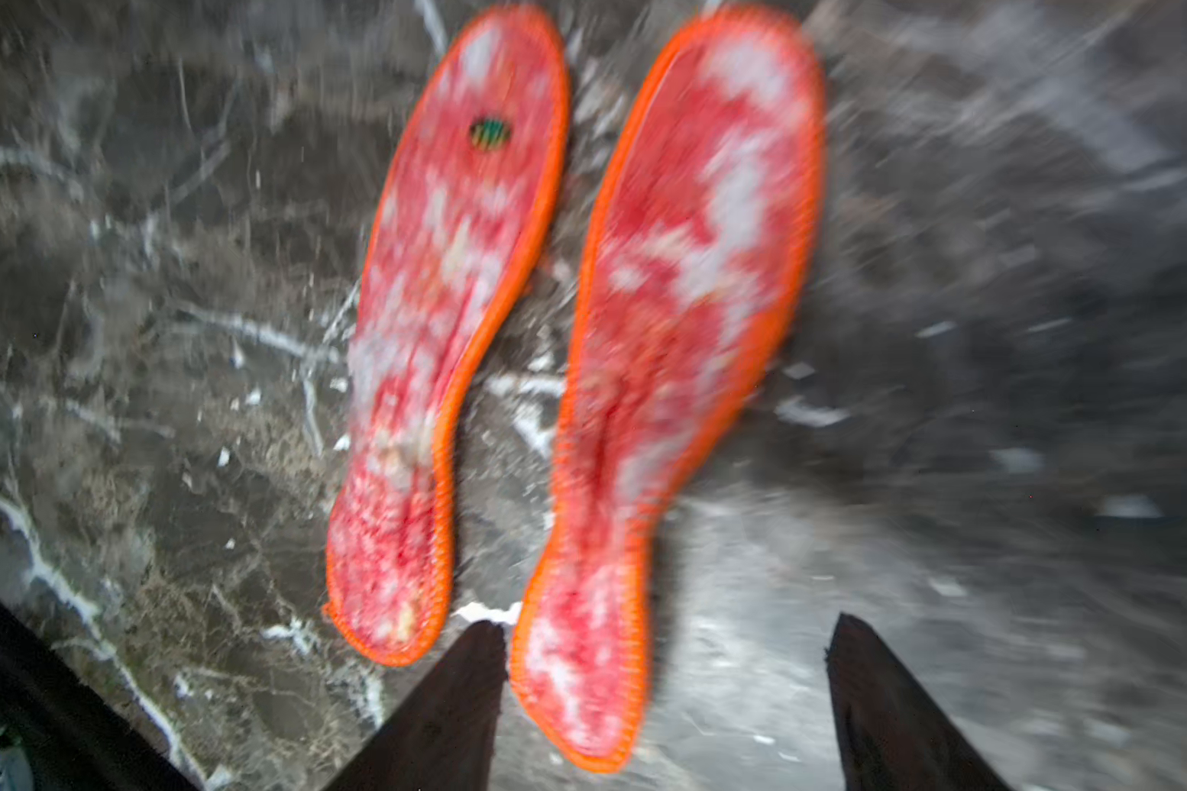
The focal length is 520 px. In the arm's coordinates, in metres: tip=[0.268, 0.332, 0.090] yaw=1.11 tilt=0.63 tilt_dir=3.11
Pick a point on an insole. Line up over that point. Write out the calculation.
Insole: pixel (705, 213)
Going straight down, the gripper lands at: (731, 542)
Offset right in the picture: about -0.006 m
Offset up in the picture: about 0.101 m
Picture right, in the arm's axes = (cos(yaw), sin(yaw)) = (cos(1.11), sin(1.11)) = (0.445, 0.896)
Picture up, in the arm's axes = (-sin(yaw), cos(yaw)) = (-0.896, 0.445)
Move = offset right * picture right + offset up * picture up = -0.006 * (0.445, 0.896) + 0.101 * (-0.896, 0.445) = (-0.093, 0.040) m
Goal = tip + move = (0.268, 0.332) + (-0.093, 0.040) = (0.175, 0.372) m
Length of the move = sqrt((-0.093)^2 + 0.040^2) = 0.101 m
Already lined up (within 0.02 m)? 0.101 >= 0.02, so no
